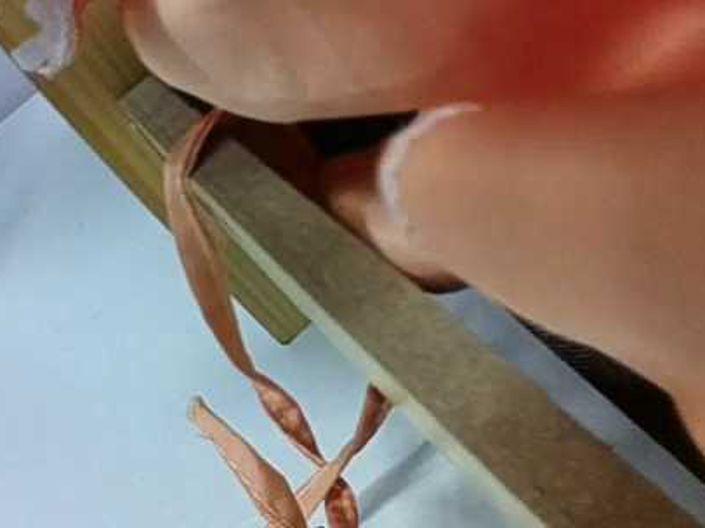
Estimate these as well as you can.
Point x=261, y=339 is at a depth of 198 mm.
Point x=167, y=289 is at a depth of 226 mm.
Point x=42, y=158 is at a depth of 336 mm.
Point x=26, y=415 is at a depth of 217 mm.
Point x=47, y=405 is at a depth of 216 mm.
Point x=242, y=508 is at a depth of 164 mm.
